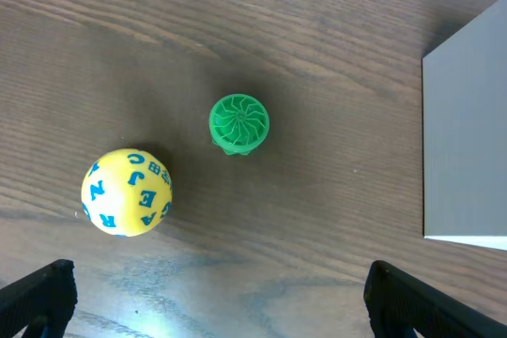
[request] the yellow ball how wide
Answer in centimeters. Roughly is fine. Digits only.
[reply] 6
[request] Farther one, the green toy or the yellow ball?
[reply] green toy
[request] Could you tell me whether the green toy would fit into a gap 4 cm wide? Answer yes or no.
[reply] No.
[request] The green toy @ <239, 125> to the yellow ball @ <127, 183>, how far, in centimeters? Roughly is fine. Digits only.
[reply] 11
